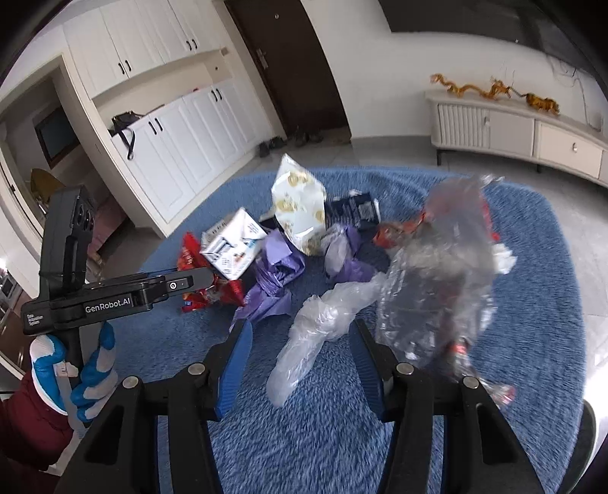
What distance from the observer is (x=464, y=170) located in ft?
3.234

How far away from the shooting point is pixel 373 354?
3.21 inches

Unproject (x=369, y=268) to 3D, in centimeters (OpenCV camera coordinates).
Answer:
(5.4, 0.3, 17.8)

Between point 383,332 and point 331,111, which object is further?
point 331,111

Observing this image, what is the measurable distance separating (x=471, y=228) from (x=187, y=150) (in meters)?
2.052

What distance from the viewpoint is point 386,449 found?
0.100 meters

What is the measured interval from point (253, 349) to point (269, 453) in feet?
0.289

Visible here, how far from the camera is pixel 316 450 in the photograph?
0.371 feet

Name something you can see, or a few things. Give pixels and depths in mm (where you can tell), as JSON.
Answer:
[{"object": "dark door", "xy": [289, 65], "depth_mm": 1673}, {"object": "carton", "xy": [232, 247], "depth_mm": 180}, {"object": "white patterned bag", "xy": [300, 205], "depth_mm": 206}, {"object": "clear plastic bag", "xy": [315, 334]}, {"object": "crumpled clear plastic bottle", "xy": [437, 274]}]

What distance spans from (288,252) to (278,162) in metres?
1.968

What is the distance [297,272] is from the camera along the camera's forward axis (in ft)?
0.689

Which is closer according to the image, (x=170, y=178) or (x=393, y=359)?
(x=393, y=359)

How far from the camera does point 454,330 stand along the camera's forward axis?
105mm

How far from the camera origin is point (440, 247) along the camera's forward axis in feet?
0.429

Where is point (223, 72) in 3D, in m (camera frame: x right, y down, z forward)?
(-0.802, -2.011, 1.721)

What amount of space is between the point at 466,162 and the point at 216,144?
1993 millimetres

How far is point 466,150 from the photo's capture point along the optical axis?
3.066ft

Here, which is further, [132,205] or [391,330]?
[132,205]
